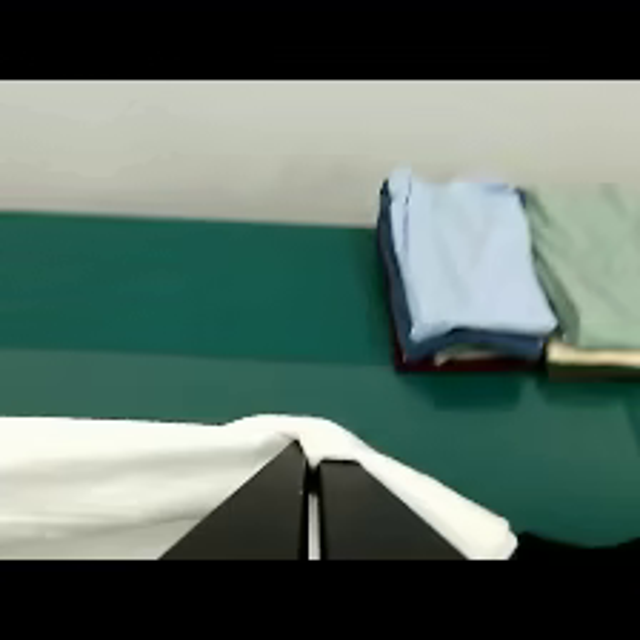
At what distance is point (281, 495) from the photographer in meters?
0.129

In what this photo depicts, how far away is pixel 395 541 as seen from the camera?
4.34 inches

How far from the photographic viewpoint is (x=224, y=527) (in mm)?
115

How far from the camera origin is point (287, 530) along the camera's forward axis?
11.4cm

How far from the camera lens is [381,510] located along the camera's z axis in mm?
123

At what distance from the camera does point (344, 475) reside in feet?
0.461

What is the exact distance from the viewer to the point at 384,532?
114mm
